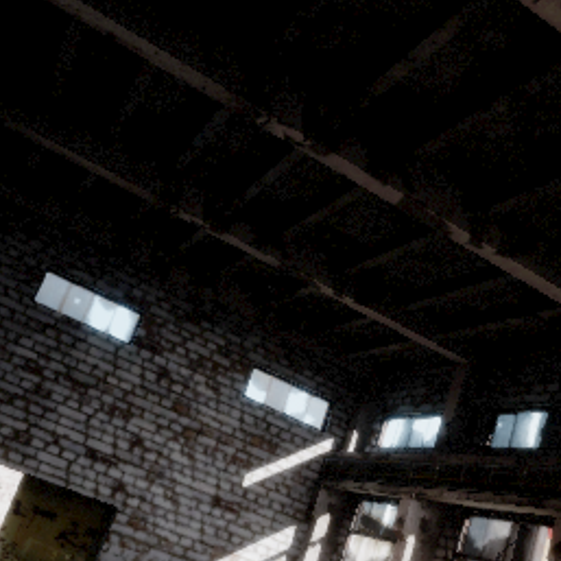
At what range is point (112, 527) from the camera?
1738 centimetres

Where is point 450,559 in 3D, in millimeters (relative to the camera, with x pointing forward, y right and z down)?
(15494, 3806, 6375)

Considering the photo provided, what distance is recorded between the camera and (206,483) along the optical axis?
738 inches

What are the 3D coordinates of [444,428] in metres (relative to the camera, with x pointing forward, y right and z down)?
(17.13, 3.95, 3.72)

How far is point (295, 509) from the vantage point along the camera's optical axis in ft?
64.8

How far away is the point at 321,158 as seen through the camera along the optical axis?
1167 cm

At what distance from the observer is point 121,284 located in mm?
18946

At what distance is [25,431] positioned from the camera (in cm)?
1697

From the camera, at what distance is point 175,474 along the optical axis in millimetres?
18431

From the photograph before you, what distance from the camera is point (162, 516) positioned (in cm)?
1802

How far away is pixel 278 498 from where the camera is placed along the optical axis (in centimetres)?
1960
